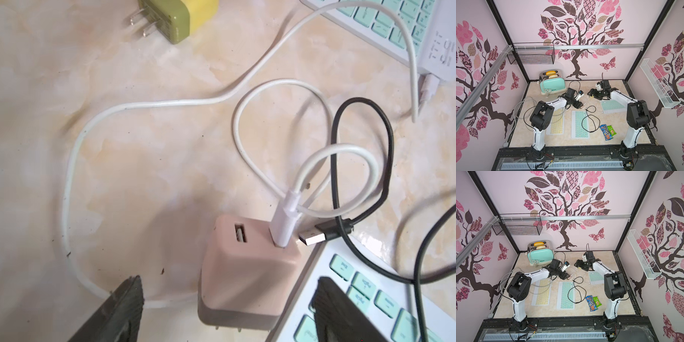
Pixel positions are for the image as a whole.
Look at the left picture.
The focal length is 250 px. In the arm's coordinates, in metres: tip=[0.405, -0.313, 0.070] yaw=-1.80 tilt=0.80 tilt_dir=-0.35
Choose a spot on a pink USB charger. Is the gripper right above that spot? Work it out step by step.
Pink USB charger: at (247, 266)
Where the gripper would land: (220, 285)
Offset right in the picture ≈ 0.012 m
Offset up in the picture ≈ 0.008 m
Picture right, in the arm's axes = (cos(yaw), sin(yaw)) = (cos(-1.80), sin(-1.80)) = (-0.227, -0.974)
Picture up, in the arm's axes = (-sin(yaw), cos(yaw)) = (0.974, -0.227)
Move = offset right × picture right + offset up × picture up = 0.012 × (-0.227, -0.974) + 0.008 × (0.974, -0.227) = (0.005, -0.014) m
Goal = tip + move = (0.405, -0.313) + (0.005, -0.014) = (0.410, -0.327) m
Distance to move = √(0.005² + (-0.014)²) = 0.015 m
Lined up (within 0.02 m)? 0.015 < 0.02, so yes
